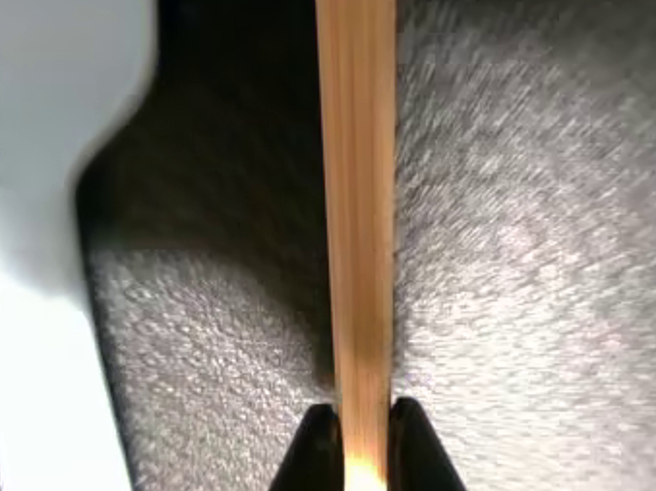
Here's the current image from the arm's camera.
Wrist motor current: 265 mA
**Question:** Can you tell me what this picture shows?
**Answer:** A long, light-brown wooden stick runs down to two dark gripper tips over a grey textured surface, with a smooth whitish object on the left.

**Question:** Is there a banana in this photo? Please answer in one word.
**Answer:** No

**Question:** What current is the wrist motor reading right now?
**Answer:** The wrist motor current is 265 mA.

**Question:** Is the point at (26, 169) more than 7.7 inches from where the picture was taken?
**Answer:** no

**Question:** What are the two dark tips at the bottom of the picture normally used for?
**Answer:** They are used for gripping and holding things.

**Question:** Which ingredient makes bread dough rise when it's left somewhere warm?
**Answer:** Yeast

**Question:** please estimate depth for the stick at (357, 130)
**Answer:** Its depth is about 3.0 inches.

